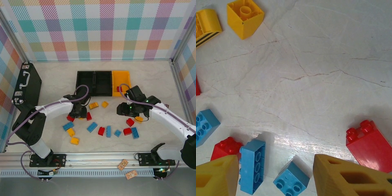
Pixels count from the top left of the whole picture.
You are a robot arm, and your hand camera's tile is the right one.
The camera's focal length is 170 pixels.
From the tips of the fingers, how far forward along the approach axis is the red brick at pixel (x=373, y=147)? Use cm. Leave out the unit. 4.7
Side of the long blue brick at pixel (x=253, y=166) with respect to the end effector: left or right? left
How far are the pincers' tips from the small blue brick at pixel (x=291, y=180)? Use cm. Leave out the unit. 12.7
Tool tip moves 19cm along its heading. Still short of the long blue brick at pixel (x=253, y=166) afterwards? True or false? False
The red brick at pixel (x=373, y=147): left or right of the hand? right
